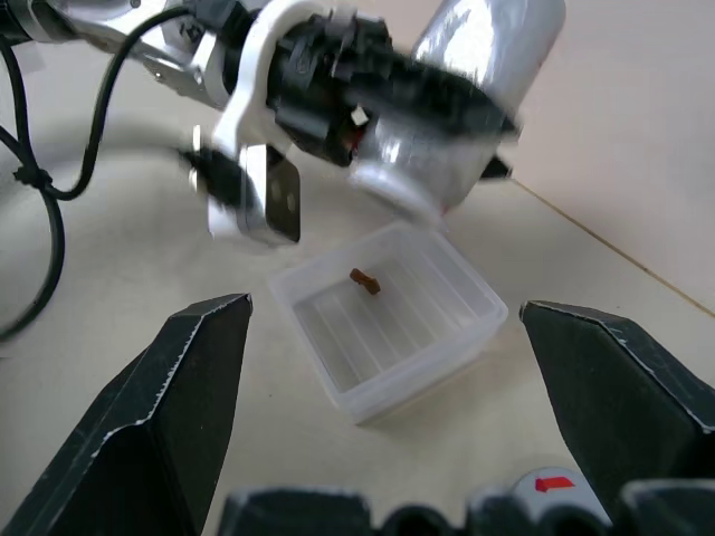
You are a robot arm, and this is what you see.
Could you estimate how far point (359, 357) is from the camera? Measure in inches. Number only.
10.1

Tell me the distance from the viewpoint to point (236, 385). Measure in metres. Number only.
0.091

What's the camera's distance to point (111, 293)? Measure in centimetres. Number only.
30.4

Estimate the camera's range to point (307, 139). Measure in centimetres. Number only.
20.3

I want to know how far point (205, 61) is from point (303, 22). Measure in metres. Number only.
0.050

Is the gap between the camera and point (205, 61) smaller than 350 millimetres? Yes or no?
yes

